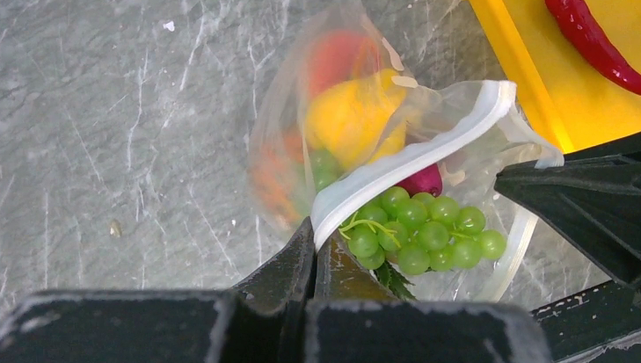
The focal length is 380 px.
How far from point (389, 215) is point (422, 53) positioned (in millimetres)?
241

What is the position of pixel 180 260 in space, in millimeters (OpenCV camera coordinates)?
(-152, 86, 420)

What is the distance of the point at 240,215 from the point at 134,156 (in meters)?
0.131

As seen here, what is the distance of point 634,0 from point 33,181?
68.2 centimetres

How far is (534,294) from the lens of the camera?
0.408 metres

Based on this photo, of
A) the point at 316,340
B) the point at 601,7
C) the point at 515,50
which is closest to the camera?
the point at 316,340

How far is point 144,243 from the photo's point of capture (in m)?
0.421

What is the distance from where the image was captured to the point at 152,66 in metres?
0.414

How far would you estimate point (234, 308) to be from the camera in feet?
0.119

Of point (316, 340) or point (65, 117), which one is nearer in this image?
point (316, 340)

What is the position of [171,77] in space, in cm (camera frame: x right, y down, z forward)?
(-16.0, -11.2, 41.4)

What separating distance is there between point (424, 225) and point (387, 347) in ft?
0.669

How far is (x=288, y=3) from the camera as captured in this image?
407mm

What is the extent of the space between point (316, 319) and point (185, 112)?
1.366ft

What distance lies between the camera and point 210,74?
16.24 inches

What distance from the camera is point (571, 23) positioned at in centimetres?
37.5

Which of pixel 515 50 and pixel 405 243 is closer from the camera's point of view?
pixel 405 243

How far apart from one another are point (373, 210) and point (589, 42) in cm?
32.7

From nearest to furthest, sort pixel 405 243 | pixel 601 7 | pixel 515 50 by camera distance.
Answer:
pixel 405 243 < pixel 515 50 < pixel 601 7

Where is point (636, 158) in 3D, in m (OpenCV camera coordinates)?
(0.136, -0.010, 0.155)

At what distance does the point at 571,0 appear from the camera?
36.8 centimetres

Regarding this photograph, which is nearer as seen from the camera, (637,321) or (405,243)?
(405,243)

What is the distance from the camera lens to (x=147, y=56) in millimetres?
414
